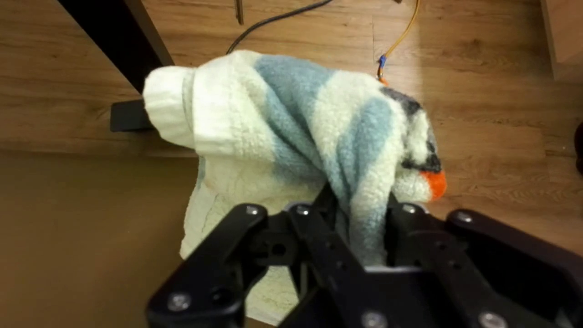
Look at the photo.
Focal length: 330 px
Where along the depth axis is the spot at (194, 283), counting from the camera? 0.090 m
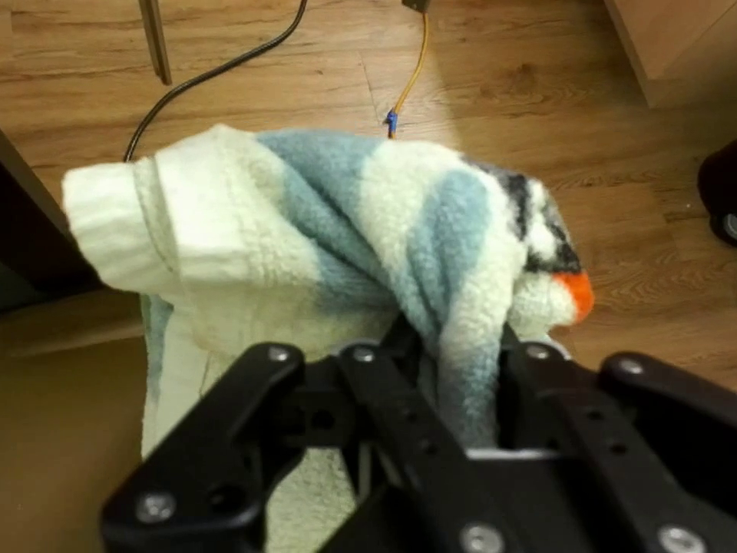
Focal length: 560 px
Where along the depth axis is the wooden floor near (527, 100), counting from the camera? 1.143 m
